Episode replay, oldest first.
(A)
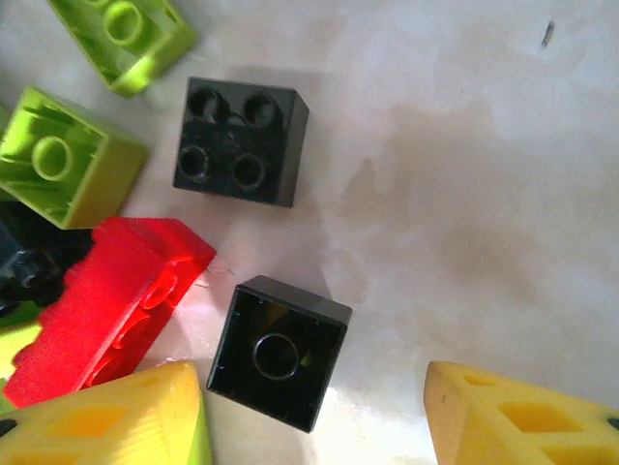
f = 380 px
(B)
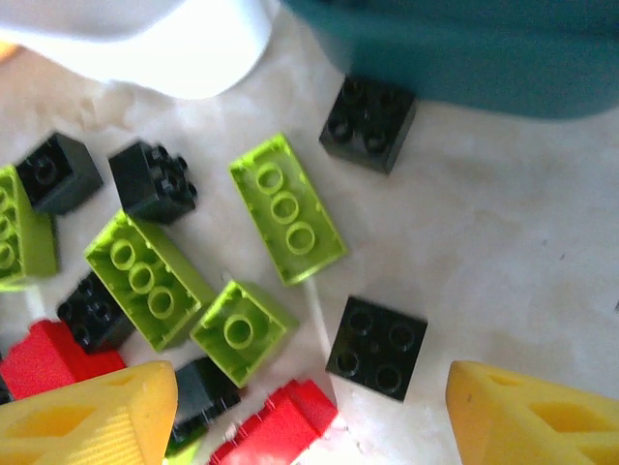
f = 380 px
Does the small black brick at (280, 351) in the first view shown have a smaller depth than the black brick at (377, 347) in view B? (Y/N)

Y.

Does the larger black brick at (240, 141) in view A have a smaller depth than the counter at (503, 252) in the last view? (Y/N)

Y.

